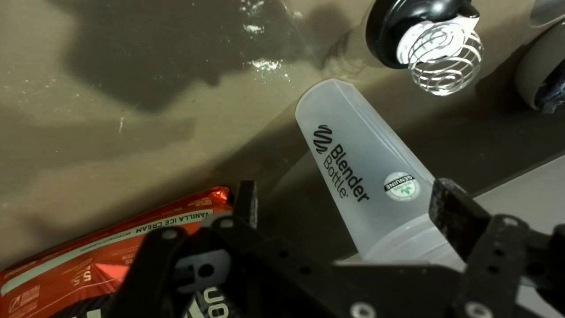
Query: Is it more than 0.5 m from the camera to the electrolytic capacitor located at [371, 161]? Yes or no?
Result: I can't tell, because I don't see any electrolytic capacitor.
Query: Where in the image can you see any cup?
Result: [349, 159]
